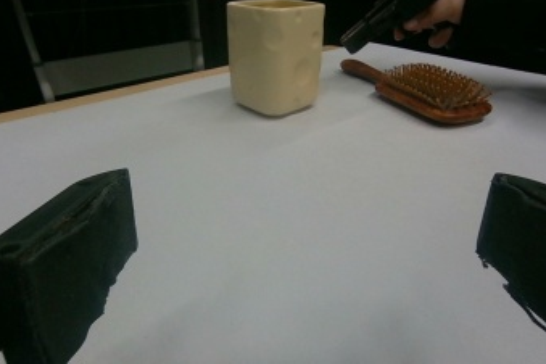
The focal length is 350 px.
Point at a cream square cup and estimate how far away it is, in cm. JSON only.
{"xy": [274, 26], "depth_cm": 33.0}
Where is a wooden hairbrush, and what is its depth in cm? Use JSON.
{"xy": [445, 95], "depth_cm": 37.1}
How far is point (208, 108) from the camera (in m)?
0.41
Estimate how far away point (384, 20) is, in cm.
43.4
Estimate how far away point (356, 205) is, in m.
0.25
